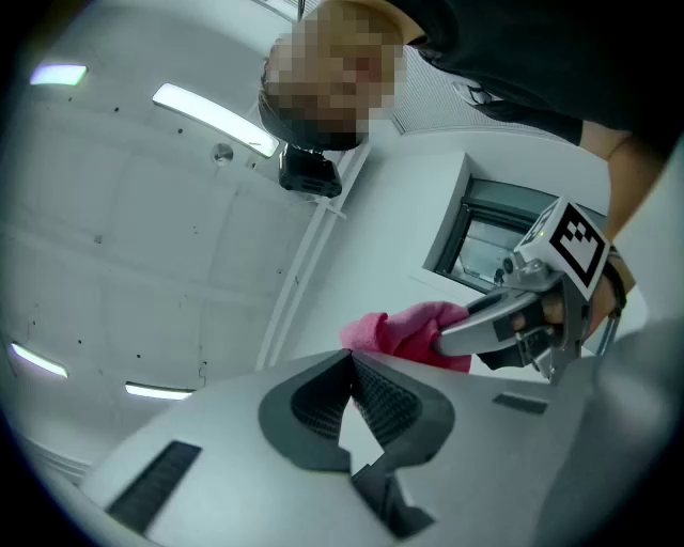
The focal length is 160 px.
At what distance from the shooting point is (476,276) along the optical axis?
111.9cm

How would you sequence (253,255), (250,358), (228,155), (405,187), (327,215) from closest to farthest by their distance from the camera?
(228,155) < (405,187) < (327,215) < (253,255) < (250,358)

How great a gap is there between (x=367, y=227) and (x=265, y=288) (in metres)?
1.619

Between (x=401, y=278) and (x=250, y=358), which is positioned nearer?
(x=401, y=278)

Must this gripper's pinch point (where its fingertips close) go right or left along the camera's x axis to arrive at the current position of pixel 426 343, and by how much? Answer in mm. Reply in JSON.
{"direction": "right", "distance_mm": 65}

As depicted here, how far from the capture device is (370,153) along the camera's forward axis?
6.093ft

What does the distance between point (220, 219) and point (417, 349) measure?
2.161 meters

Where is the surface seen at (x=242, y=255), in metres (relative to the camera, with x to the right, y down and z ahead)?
(-1.293, -0.226, 1.824)

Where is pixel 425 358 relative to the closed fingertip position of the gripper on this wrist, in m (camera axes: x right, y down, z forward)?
(0.068, 0.026, 0.021)

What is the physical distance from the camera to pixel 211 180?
131.5 centimetres

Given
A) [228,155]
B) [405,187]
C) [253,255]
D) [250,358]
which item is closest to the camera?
[228,155]

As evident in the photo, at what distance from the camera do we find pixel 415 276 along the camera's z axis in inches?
46.98

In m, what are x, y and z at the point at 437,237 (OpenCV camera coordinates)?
(0.737, -0.288, 1.162)

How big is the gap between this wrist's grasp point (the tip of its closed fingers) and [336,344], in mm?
1676

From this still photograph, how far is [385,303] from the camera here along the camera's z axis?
4.399 ft

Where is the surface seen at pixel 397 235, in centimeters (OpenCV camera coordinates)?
(47.5, -34.9, 140.6)

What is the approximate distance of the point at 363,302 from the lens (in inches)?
59.01

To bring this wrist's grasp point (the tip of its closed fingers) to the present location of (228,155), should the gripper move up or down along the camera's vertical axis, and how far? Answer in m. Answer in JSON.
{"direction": "up", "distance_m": 0.969}

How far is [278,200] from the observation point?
1866 mm

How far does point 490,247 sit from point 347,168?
162.4 cm

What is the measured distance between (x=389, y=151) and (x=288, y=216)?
1.533 metres

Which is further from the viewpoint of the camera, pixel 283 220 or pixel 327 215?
pixel 283 220

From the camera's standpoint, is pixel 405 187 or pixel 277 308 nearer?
pixel 405 187

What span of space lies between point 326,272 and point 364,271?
59.4cm

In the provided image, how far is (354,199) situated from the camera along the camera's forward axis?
76.79 inches

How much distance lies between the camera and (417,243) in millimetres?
1253

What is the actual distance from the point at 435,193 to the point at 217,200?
223.3 centimetres
